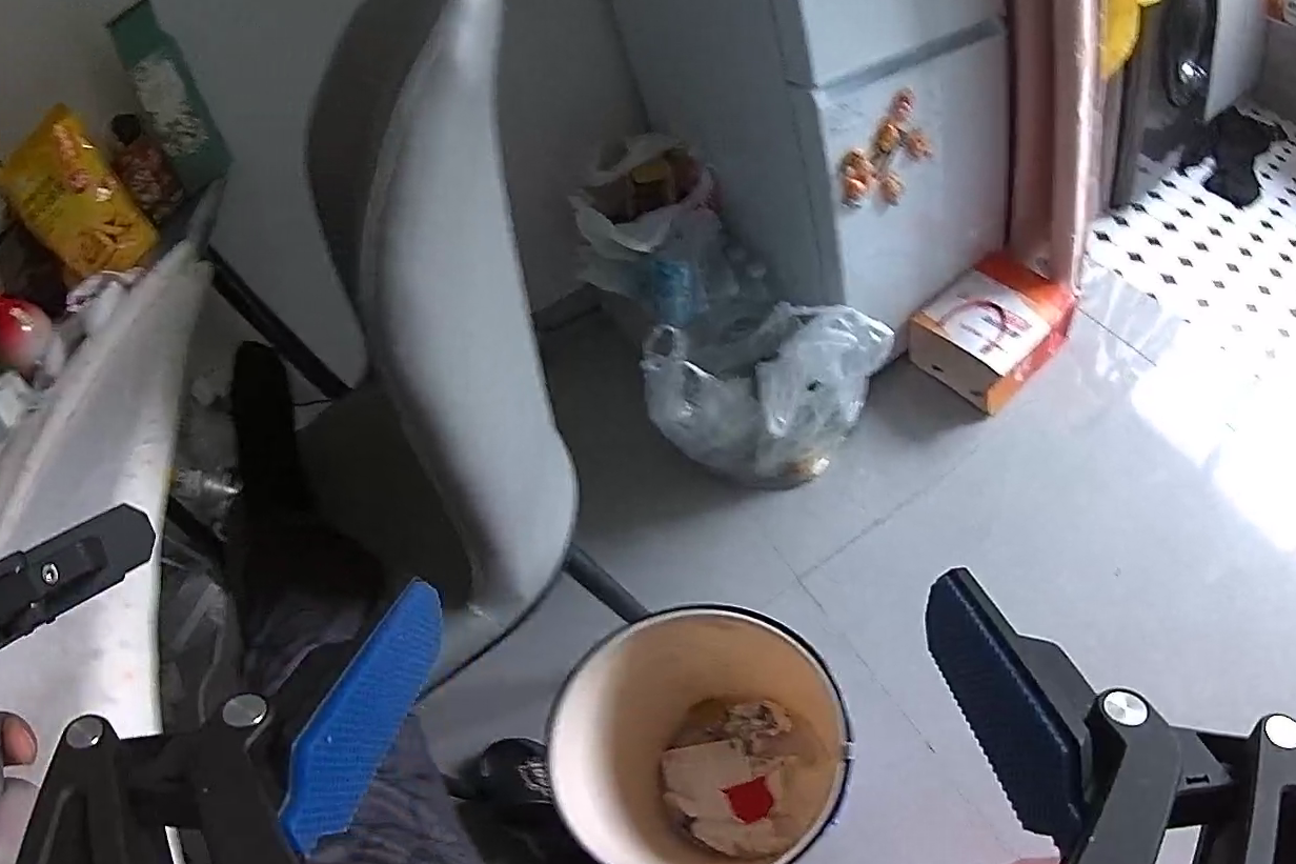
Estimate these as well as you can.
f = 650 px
the plastic bag at (771,421) width (metres): 0.335
farther from camera (the plastic bag at (771,421) vs the round white bin): plastic bag
range to the small carton at (981,336) (metres): 0.996
